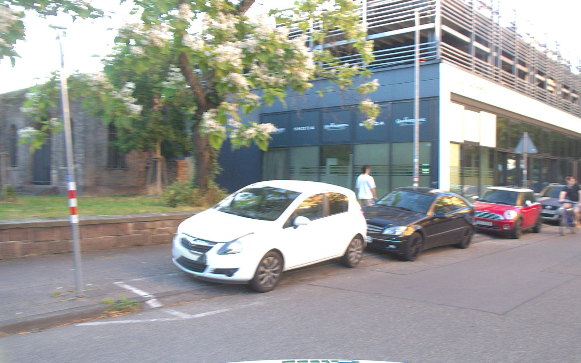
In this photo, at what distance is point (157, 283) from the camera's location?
706cm

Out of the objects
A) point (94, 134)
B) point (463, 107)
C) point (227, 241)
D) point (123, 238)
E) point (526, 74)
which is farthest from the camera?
point (526, 74)

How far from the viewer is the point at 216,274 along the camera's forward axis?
6.92 m

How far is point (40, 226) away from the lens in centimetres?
848

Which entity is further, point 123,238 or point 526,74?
point 526,74

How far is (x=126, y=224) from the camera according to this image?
9690mm

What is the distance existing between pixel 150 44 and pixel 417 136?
12293mm

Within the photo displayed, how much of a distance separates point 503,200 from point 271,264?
35.0 ft

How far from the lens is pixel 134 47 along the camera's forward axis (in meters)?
6.47

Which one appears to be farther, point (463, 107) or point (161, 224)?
point (463, 107)

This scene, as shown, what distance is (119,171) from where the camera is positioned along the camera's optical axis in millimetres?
25461

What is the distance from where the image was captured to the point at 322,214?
334 inches

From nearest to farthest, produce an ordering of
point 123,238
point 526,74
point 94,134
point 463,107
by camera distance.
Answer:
1. point 123,238
2. point 463,107
3. point 94,134
4. point 526,74

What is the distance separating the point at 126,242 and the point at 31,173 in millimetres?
21367

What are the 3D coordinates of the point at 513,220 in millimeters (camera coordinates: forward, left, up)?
(14395, -6424, -1175)

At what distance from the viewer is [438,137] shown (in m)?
18.6

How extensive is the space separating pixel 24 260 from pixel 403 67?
50.5 feet

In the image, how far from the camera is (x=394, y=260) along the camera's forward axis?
10280 mm

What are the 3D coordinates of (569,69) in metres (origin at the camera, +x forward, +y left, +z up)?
(37.52, -21.09, 8.01)

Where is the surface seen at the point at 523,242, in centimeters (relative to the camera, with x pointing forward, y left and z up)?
(1350, -629, -168)

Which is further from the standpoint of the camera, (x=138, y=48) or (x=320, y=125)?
(x=320, y=125)

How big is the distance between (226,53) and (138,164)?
2135cm

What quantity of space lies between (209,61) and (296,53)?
217 cm
